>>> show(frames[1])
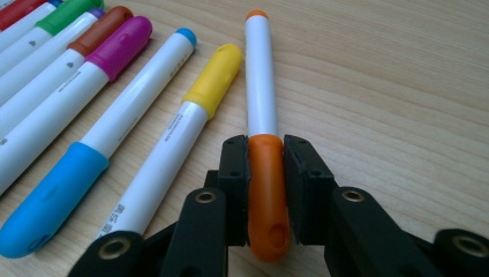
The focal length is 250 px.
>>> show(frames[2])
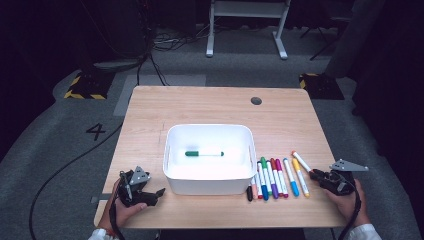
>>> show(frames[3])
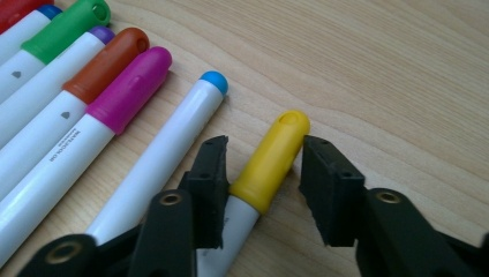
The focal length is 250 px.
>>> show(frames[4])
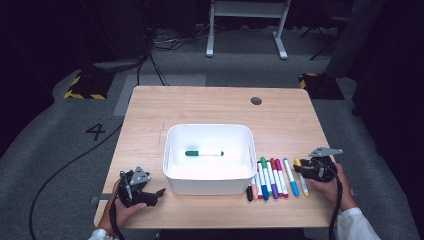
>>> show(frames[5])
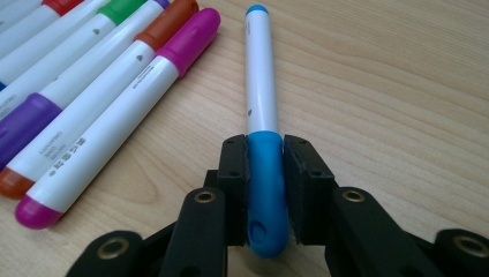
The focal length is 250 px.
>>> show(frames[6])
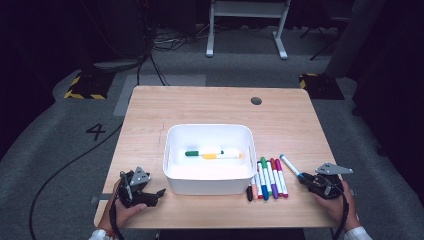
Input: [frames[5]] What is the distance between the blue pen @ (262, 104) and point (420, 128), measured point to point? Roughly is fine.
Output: 3 inches
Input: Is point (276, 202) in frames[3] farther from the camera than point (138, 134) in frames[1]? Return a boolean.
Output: False
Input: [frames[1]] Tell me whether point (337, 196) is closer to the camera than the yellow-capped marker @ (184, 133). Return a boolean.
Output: True
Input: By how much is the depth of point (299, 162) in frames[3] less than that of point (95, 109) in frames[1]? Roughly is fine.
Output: 1 inch
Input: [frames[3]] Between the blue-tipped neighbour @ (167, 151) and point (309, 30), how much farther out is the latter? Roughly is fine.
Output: 2 inches
